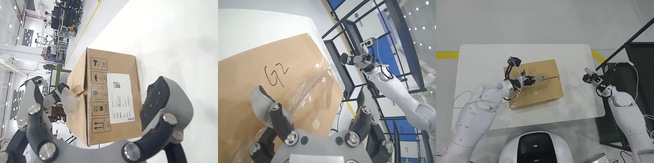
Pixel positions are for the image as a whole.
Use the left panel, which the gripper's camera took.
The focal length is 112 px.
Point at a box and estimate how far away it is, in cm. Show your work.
Position in the image: (113, 98)
Edges: (101, 50), (104, 142)
Size in the image = √((104 − 101)² + (142 − 50)²) = 92 px
True size ≈ 23.4 cm
Depth = focal length × true size / size in the image = 112 × 23.4 / 92 = 28.5 cm
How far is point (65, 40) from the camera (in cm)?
520.7
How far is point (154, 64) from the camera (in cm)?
28.7
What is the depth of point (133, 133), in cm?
29.2
